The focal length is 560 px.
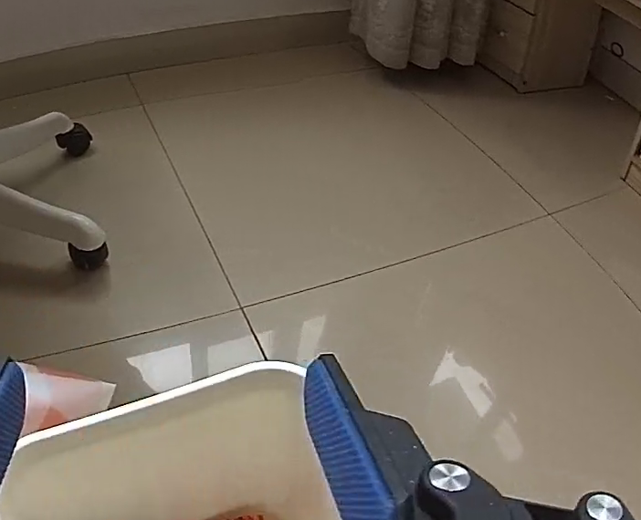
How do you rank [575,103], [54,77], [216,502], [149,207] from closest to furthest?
[216,502]
[149,207]
[54,77]
[575,103]

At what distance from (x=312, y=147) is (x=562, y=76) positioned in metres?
0.799

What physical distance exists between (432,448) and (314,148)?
0.607 m

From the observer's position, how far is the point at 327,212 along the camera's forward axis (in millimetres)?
912

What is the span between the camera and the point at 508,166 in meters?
1.078

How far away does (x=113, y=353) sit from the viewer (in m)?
0.663

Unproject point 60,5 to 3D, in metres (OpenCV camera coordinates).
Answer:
(-0.540, -0.561, 1.039)

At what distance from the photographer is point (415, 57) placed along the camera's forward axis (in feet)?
4.073

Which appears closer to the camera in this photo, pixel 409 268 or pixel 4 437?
pixel 4 437

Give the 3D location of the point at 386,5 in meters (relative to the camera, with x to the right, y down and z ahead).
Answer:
(0.169, -0.545, 1.144)

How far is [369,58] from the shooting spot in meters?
1.360

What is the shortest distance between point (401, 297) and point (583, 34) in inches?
39.67

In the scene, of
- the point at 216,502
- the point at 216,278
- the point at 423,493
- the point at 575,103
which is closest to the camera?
the point at 423,493

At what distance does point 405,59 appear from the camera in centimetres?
123.4

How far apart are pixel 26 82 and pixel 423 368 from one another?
103.0cm

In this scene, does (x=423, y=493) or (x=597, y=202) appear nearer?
(x=423, y=493)

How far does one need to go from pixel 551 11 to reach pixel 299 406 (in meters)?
1.230

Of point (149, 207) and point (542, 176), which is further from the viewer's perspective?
point (542, 176)

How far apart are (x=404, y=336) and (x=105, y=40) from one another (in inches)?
36.69

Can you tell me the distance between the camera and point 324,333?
2.408 feet

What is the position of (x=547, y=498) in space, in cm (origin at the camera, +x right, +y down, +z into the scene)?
(28.7, 27.8, 59.5)

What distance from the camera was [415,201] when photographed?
96.0 centimetres

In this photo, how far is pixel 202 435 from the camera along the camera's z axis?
36.1 cm
